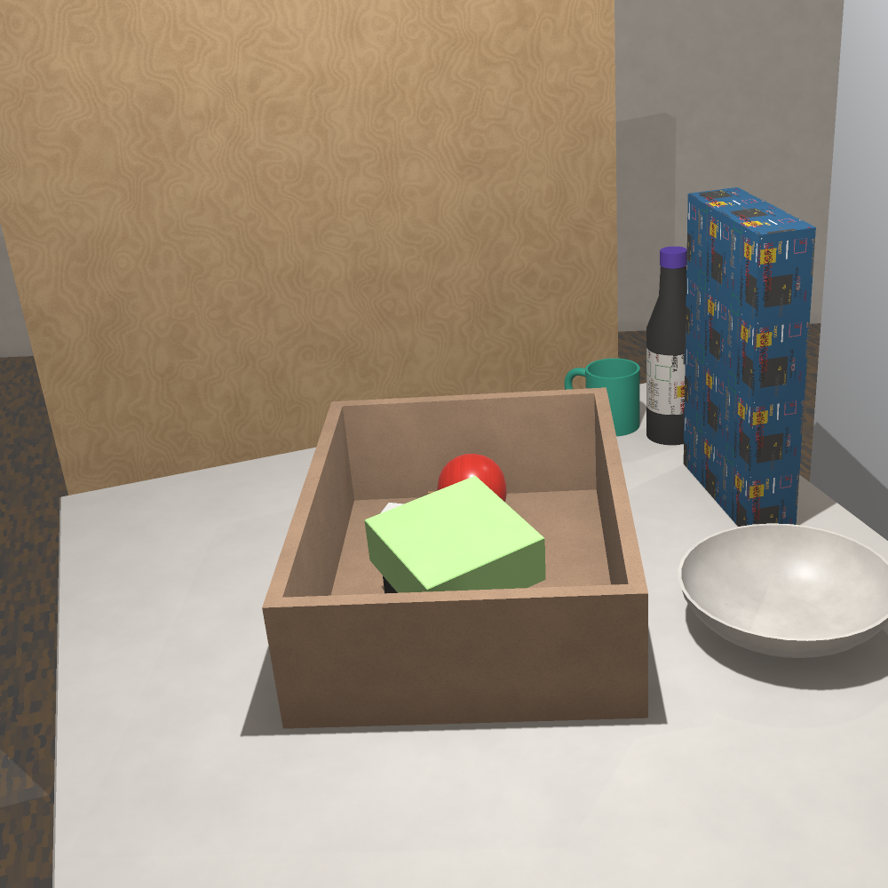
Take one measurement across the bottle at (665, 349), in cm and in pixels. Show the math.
Actual size ≈ 23.6 cm
Edge pixels: (664, 444), (667, 247)
Size in the image = √((667 − 664)² + (444 − 247)²) = 197 px
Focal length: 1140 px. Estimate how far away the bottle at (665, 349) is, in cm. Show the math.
Distance = focal length × actual size / size in the image = 1140 × 23.6 / 197 = 136.6 cm
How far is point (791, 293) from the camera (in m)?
1.055
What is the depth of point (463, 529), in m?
0.976
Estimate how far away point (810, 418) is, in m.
3.435
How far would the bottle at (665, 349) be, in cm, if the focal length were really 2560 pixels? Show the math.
Distance = focal length × actual size / size in the image = 2560 × 23.6 / 197 = 306.7 cm
